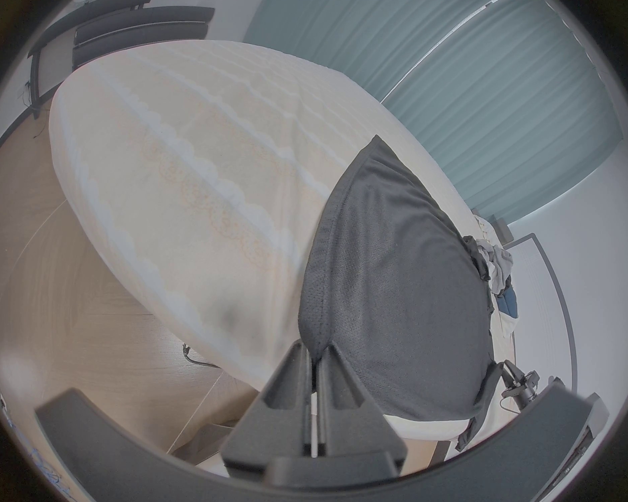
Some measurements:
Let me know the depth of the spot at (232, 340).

about 88 mm

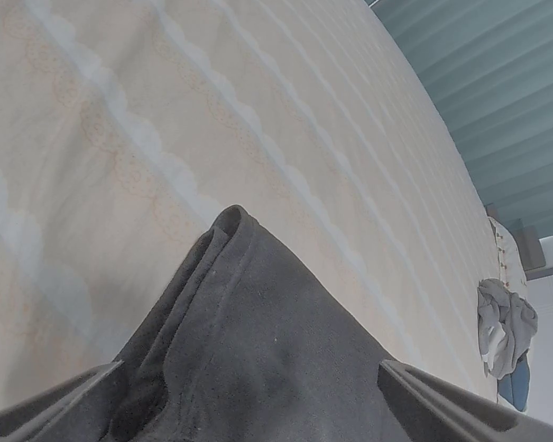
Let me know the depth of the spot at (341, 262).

about 210 mm

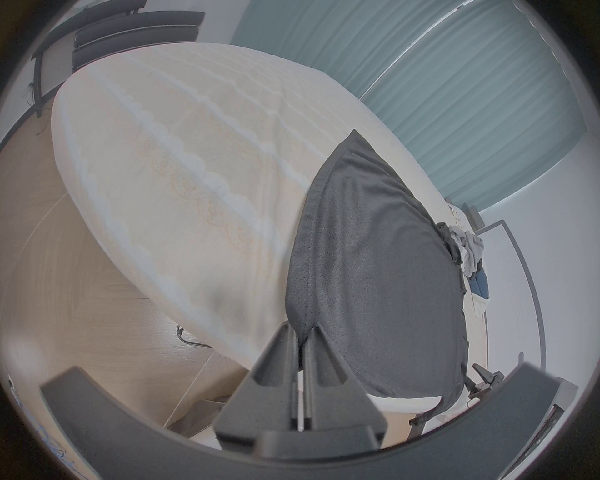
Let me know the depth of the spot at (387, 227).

about 216 mm

